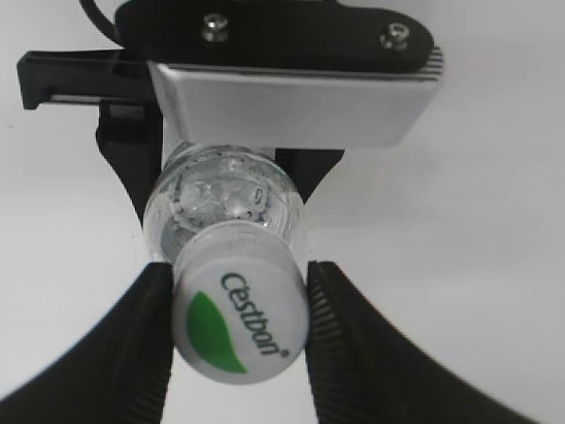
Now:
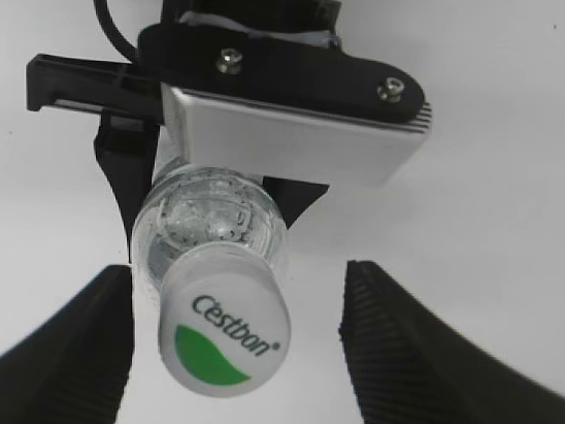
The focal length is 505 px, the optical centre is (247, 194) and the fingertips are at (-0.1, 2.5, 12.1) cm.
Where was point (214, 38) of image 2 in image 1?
[196, 6]
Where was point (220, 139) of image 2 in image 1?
[213, 112]
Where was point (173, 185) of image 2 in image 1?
[180, 167]
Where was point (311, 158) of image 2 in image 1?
[317, 122]
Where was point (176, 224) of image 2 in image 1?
[193, 209]
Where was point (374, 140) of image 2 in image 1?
[382, 95]
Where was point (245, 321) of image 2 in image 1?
[257, 304]
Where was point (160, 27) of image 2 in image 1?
[137, 1]
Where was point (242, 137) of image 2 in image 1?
[237, 106]
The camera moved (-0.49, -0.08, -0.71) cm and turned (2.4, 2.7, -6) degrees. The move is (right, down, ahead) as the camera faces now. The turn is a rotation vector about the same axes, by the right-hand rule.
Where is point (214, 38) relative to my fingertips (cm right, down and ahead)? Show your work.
Match in image 1: (196, 6)
Lens distortion: small
With the camera's turn undone = (196, 6) rotated by (-2.4, -2.7, 6) degrees = (191, 23)
Parallax in x = 191 - 214 = -23 px
Pixels from centre = 191 - 247 = -56 px
Depth = (focal length * move right - pixels from centre * move ahead) / parallax = (505 * (-0.49) - (-56) * (-0.71)) / (-23) = (-247.45 - 39.76) / (-23) = -287.21 / (-23) = 12.5 cm
Right of the camera = (x - centre x) * depth / focal length = (214 - 247) * 12.5 / 505 = -0.8 cm
Down from the camera = (y - centre y) * depth / focal length = (38 - 194) * 12.5 / 505 = -3.9 cm
From the fingertips = (right, down, depth) - fingertips = (-0.8, -3.9, 12.5) - (-0.1, 2.5, 12.1) = (-0.7, -6.4, 0.4) cm
Between the fingers? no
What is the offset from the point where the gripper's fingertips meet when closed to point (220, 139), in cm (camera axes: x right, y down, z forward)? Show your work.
Match in image 1: (213, 112)
Lens distortion: small
With the camera's turn undone = (213, 112) rotated by (-2.4, -2.7, 6) degrees = (197, 129)
Parallax in x = 197 - 220 = -23 px
Pixels from centre = 197 - 247 = -50 px
Depth = (focal length * move right - pixels from centre * move ahead) / parallax = (505 * (-0.49) - (-50) * (-0.71)) / (-23) = (-247.45 - 35.5) / (-23) = -282.95 / (-23) = 12.3 cm
Right of the camera = (x - centre x) * depth / focal length = (220 - 247) * 12.3 / 505 = -0.7 cm
Down from the camera = (y - centre y) * depth / focal length = (139 - 194) * 12.3 / 505 = -1.3 cm
From the fingertips = (right, down, depth) - fingertips = (-0.7, -1.3, 12.3) - (-0.1, 2.5, 12.1) = (-0.6, -3.8, 0.2) cm
Between the fingers? no
